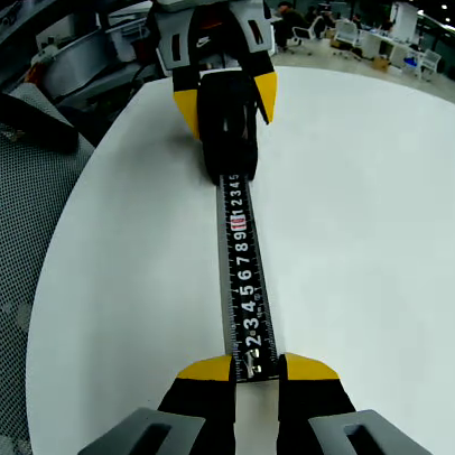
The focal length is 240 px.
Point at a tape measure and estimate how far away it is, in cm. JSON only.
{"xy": [253, 351], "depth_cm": 11.4}
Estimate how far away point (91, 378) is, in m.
0.11
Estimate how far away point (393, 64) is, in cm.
280.3
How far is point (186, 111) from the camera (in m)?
0.19
